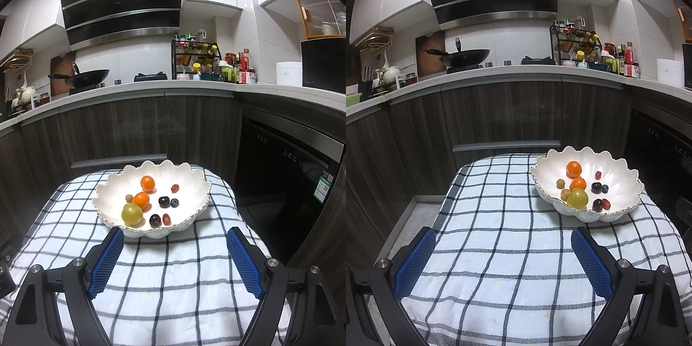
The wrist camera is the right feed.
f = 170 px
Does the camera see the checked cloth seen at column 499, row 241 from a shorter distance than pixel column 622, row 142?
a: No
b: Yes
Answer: b
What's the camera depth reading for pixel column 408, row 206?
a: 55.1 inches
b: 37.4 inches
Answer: b
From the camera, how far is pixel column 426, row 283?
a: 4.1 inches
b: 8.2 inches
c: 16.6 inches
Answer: b
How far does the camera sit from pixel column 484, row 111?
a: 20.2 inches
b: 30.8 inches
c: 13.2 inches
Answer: b
